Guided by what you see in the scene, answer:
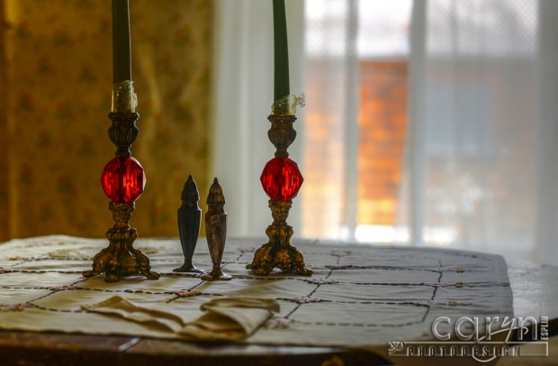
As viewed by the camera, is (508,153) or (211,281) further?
(508,153)

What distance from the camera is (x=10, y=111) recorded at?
3.61m

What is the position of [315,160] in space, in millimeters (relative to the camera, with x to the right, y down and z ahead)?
(172, -108, 3498)

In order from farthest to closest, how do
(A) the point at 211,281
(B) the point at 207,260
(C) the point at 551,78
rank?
(C) the point at 551,78, (B) the point at 207,260, (A) the point at 211,281

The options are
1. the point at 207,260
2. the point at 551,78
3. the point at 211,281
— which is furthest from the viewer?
the point at 551,78

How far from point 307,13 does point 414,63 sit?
551 millimetres

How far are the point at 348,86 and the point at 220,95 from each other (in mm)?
610

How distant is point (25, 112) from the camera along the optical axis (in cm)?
362

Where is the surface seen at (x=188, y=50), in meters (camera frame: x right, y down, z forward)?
(-0.43, -0.62, 3.49)

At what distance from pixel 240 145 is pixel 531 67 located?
1.40 m

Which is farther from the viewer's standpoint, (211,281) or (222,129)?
(222,129)

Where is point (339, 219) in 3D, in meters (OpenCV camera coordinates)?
(0.29, 0.17, 3.48)

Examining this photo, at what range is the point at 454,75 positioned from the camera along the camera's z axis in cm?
343

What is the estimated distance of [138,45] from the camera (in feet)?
11.5

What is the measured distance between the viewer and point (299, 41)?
3418mm

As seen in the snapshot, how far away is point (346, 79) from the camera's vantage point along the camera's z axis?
11.3ft

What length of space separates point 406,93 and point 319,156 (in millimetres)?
524

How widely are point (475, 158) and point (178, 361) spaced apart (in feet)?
9.37

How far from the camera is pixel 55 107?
3.61 meters

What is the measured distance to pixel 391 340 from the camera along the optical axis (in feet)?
2.69

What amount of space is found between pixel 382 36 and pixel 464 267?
7.51 feet

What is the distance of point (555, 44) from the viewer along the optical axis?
3.38m
